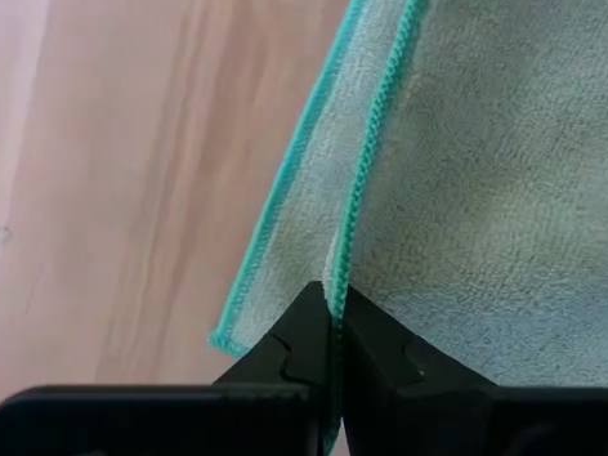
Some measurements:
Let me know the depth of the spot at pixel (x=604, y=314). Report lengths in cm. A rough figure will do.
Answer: 12
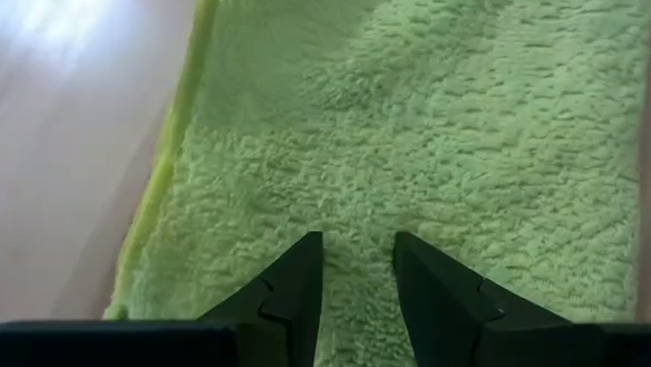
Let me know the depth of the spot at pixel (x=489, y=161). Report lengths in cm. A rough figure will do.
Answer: 11
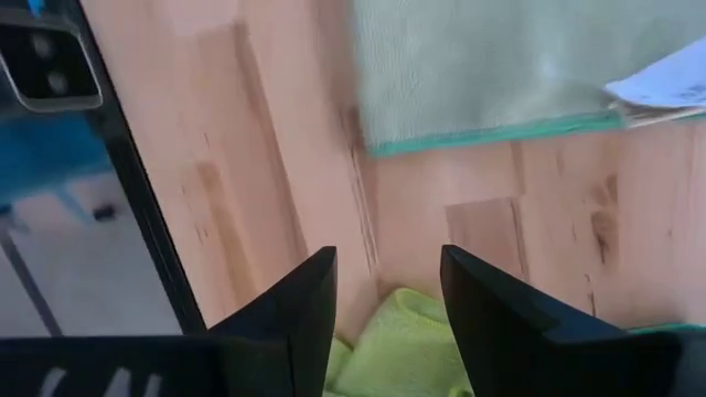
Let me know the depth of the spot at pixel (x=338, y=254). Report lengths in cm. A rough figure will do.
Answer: 22
